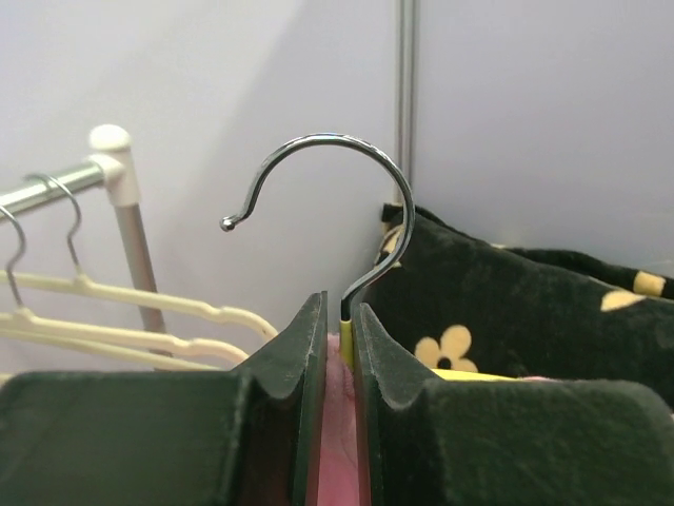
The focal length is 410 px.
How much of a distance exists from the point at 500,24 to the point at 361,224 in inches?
16.18

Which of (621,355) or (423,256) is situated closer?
(621,355)

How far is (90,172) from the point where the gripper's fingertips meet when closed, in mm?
264

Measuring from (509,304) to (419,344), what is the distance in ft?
0.475

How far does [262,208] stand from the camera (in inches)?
26.00

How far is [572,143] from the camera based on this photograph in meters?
0.625

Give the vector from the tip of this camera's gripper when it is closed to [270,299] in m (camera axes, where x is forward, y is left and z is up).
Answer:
(0.580, 0.129, -0.058)

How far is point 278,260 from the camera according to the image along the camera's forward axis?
0.714 meters

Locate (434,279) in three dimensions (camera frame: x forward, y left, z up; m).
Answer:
(0.655, -0.144, -0.037)

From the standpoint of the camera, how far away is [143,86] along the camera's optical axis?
49.0 cm

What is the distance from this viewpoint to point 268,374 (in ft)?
0.257

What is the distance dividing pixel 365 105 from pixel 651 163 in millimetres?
449

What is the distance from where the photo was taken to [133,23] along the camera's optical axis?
18.27 inches

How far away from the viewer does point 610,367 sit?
474 mm

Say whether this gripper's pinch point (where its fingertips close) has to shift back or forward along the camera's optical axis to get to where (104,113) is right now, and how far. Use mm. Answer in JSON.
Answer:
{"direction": "forward", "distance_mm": 320}

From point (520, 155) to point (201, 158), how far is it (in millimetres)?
508

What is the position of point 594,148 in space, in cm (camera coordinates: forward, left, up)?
(60.7, -37.4, 16.2)

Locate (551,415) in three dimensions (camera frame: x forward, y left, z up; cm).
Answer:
(3.2, -1.6, -1.3)

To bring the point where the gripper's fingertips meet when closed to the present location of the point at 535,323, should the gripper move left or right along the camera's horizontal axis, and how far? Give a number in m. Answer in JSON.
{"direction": "right", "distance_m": 0.254}

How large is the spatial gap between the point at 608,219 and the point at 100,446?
0.735m

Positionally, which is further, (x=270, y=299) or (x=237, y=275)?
(x=270, y=299)

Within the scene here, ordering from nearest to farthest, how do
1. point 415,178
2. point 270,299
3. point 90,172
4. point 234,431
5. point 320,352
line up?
1. point 234,431
2. point 320,352
3. point 90,172
4. point 270,299
5. point 415,178

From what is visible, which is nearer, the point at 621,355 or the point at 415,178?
the point at 621,355

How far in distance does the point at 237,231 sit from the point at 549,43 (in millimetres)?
543

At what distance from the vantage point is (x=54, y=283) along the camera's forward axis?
0.323m

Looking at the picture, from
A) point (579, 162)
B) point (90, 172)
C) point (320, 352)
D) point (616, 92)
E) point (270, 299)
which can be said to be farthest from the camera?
point (270, 299)

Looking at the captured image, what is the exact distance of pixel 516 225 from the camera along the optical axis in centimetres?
73.6
